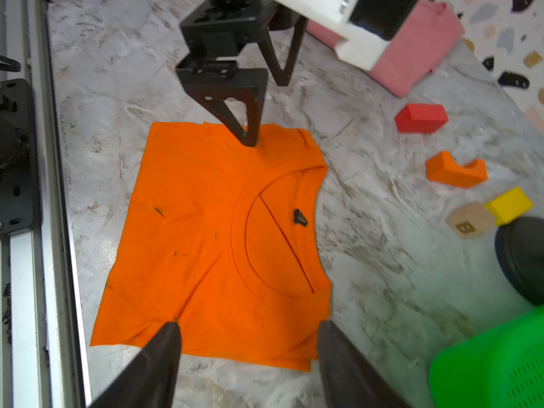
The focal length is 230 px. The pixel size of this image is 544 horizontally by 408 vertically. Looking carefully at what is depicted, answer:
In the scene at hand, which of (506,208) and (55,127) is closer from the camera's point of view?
(55,127)

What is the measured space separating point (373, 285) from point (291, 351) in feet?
0.394

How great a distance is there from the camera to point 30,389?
0.185 metres

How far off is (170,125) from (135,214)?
4.80 inches

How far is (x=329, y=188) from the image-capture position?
0.315 m

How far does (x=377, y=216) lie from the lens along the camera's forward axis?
313 millimetres

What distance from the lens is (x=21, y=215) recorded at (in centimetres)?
21.8

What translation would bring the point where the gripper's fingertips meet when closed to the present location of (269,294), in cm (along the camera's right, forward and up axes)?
(0.5, 14.6, -3.8)

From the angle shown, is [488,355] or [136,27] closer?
[488,355]

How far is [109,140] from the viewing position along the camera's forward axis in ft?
0.905

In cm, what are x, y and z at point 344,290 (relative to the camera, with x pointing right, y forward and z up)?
(8.1, 27.1, -9.3)

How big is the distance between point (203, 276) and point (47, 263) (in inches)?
6.44

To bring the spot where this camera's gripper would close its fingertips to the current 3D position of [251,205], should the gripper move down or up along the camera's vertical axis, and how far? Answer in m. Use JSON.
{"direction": "up", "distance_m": 0.048}

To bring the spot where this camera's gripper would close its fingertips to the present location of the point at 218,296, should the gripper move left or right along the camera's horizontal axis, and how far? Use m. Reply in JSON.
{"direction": "left", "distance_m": 0.048}

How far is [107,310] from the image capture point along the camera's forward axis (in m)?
0.215

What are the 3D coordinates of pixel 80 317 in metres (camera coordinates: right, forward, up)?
(-0.192, 0.211, -0.106)

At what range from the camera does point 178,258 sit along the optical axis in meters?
0.245

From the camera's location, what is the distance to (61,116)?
27.3cm

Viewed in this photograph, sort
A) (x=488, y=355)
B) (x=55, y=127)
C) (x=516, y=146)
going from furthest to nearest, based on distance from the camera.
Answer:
(x=516, y=146)
(x=55, y=127)
(x=488, y=355)

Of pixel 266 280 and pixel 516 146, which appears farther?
pixel 516 146

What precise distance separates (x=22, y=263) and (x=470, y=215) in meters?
0.509

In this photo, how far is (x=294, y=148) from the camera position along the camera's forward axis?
0.312 metres

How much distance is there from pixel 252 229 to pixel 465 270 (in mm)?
271

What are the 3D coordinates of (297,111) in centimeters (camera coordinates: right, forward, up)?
(3.6, 34.9, 13.0)

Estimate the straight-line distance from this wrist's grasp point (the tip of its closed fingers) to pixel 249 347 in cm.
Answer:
15.0

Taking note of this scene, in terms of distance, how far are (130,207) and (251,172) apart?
0.495 feet

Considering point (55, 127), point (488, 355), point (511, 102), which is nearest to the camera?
point (488, 355)
